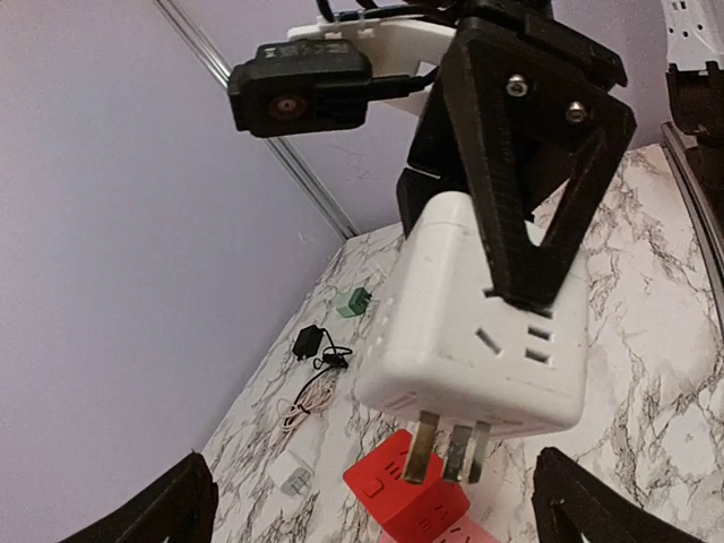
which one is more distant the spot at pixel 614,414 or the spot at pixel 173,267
The spot at pixel 173,267.
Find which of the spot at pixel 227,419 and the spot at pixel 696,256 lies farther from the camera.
The spot at pixel 227,419.
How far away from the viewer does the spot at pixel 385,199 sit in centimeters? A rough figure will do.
Around 84 cm.
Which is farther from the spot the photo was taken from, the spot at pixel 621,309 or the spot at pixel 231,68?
The spot at pixel 231,68.
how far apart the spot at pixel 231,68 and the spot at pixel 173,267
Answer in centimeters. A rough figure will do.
Around 48 cm.
